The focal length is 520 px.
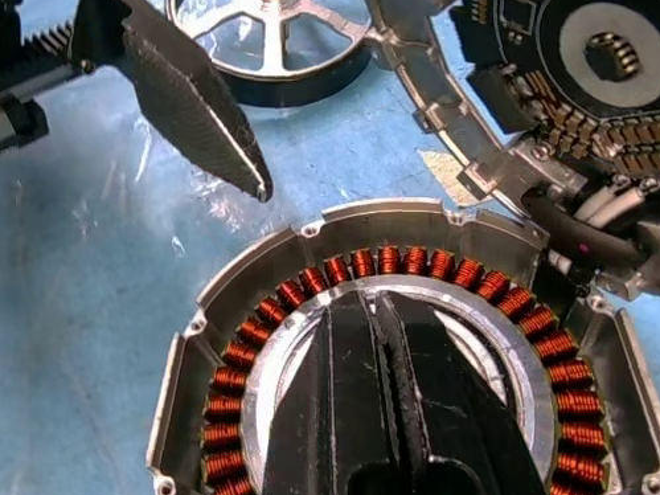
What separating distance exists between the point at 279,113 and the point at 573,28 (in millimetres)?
147

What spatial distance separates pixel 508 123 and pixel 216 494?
3.50 inches

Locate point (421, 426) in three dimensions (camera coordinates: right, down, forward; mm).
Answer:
(11, 21, 62)

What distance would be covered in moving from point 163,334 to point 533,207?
0.362 feet

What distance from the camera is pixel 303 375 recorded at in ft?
0.245

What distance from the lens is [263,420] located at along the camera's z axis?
105 mm

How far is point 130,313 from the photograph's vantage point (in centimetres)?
16.3

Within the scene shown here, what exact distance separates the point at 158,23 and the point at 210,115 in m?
0.027

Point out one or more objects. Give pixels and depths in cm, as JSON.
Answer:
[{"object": "spoked rotor", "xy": [271, 0], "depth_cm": 20.2}]

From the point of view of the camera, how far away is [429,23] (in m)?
0.091

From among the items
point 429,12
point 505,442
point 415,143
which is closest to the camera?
point 505,442

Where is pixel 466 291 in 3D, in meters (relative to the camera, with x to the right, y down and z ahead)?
(0.029, 0.010, 0.114)

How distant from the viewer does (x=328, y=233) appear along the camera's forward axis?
12.7cm

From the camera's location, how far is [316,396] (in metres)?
0.068

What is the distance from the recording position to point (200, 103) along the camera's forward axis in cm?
11.7

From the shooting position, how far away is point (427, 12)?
88mm

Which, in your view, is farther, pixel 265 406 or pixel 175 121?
pixel 175 121

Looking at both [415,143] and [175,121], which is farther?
[415,143]
